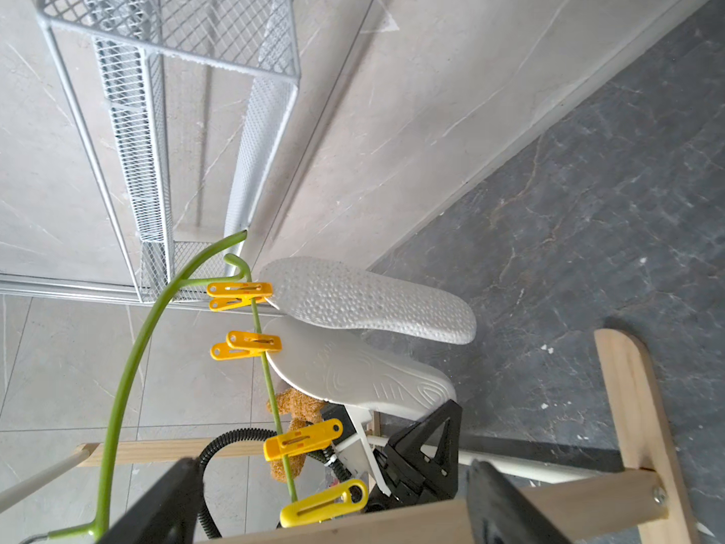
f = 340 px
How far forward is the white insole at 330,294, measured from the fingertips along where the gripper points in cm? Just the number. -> 19.0
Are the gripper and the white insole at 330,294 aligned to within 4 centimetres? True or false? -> False.
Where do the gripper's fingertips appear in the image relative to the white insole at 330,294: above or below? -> Below.
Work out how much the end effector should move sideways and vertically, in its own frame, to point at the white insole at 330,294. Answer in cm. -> 0.9 to the left / 5.0 down
